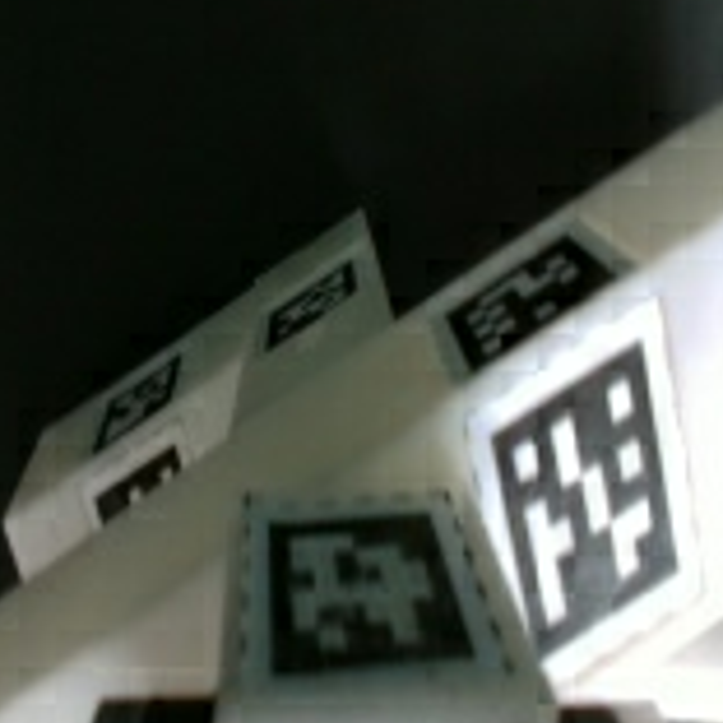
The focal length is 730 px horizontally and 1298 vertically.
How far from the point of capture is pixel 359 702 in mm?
63

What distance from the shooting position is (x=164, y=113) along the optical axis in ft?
0.605

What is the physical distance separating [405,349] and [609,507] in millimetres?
32

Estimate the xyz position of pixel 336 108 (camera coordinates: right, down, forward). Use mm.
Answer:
(-7, -36, 187)

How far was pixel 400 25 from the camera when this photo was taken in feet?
0.608

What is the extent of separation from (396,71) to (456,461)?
103 millimetres

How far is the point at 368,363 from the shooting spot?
0.117 meters

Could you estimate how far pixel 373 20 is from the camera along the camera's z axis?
0.185 m

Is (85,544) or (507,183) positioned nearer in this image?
(85,544)

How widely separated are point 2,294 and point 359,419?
12.7cm

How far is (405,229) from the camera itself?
19.3 cm

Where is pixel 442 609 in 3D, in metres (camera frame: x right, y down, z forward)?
(0.008, 0.014, 0.072)

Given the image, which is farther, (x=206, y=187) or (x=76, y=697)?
(x=206, y=187)

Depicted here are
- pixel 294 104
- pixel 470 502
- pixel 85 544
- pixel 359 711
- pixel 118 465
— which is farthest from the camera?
pixel 294 104

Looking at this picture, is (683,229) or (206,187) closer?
(683,229)

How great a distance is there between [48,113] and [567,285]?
13.7cm

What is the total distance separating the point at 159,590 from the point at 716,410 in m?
0.074

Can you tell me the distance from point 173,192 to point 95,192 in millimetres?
20

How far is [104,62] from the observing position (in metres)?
0.181

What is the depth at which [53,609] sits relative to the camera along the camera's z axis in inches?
4.35

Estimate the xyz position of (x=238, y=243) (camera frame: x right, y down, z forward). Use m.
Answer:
(-0.032, -0.018, 0.191)

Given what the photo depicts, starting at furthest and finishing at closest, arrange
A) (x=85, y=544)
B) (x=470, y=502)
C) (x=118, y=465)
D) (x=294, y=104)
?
(x=294, y=104) → (x=118, y=465) → (x=85, y=544) → (x=470, y=502)

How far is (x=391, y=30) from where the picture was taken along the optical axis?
0.185 m
